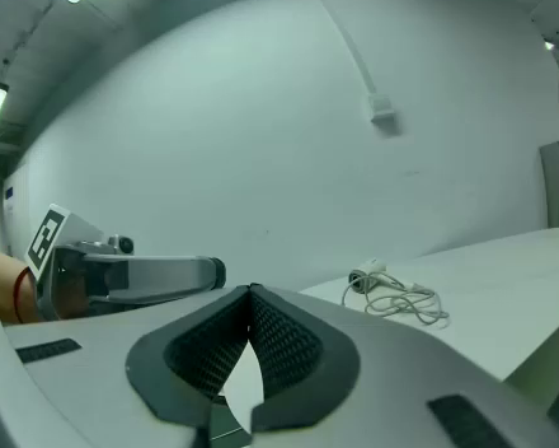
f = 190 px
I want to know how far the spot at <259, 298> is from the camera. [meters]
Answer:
The spot at <259, 298> sits about 0.105 metres away.
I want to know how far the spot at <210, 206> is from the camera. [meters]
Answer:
The spot at <210, 206> sits about 0.741 metres away.
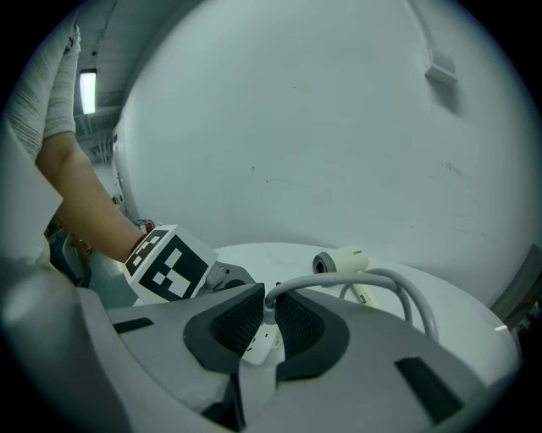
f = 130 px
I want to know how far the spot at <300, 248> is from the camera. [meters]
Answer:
The spot at <300, 248> sits about 0.385 metres away.
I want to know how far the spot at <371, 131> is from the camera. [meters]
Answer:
The spot at <371, 131> sits about 0.223 metres away.
